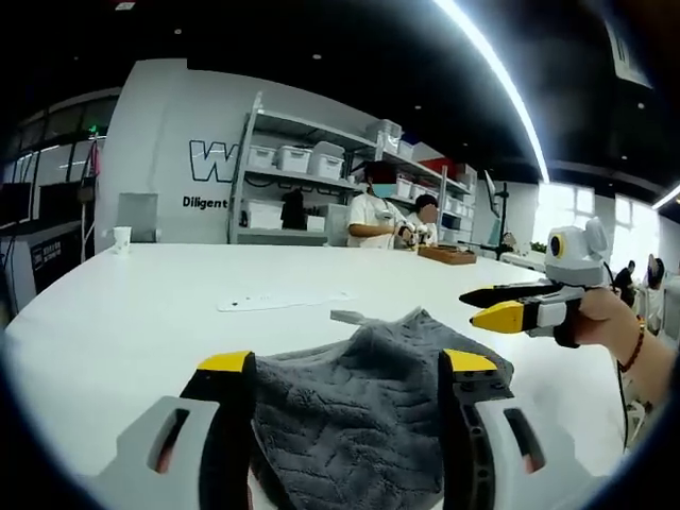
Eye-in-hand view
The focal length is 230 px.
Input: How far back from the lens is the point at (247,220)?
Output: 81.1in
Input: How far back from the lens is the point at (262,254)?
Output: 29.9in
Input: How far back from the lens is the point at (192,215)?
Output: 79.7in
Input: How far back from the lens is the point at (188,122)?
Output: 66.9in
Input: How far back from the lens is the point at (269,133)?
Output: 86.0in
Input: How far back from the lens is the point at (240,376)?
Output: 3.0in
